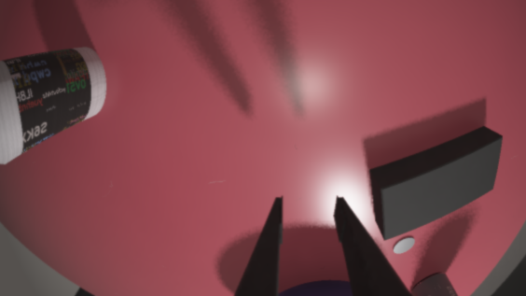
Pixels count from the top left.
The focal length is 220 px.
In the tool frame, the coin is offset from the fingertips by 9.4 centimeters to the right, 8.6 centimeters down and 3.6 centimeters forward.
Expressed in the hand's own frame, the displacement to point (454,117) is 10.5 centimeters to the right, 3.2 centimeters up and 3.9 centimeters forward.
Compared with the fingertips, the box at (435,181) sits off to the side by 8.0 centimeters to the right.
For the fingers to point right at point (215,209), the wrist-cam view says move down.
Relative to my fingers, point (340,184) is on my right.
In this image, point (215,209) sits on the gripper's left.
